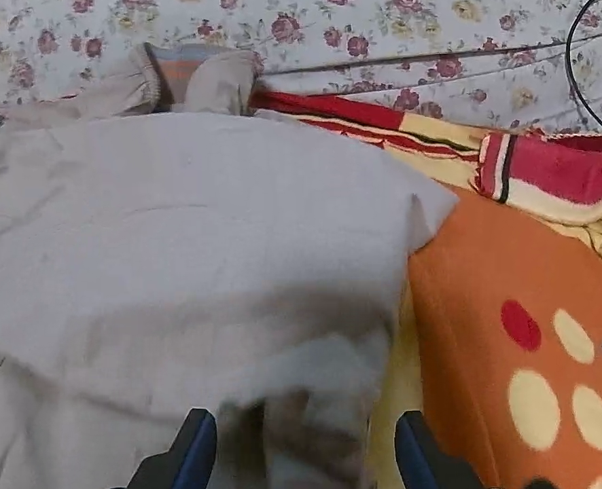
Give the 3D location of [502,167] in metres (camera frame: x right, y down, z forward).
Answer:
(0.158, -0.066, 0.301)

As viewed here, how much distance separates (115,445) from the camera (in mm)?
134

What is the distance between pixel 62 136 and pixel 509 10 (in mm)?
395

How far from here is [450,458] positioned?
0.082 metres

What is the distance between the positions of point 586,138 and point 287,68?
289 mm

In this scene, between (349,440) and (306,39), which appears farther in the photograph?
(306,39)

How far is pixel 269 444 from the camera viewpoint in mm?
130

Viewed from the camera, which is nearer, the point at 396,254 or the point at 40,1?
the point at 396,254

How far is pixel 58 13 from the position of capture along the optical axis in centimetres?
34.3

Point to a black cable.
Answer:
(569, 62)

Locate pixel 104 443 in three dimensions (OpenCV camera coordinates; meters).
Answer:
(-0.076, 0.074, 0.134)

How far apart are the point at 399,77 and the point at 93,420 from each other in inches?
13.86

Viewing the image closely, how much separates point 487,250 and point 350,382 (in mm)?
152

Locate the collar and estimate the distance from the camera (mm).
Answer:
(193, 75), 289 mm

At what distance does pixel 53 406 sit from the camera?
0.141 metres

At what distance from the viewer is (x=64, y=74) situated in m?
0.365

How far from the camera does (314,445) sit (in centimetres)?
12.5

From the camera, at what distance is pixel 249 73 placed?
296 mm

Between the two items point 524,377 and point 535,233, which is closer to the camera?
point 524,377
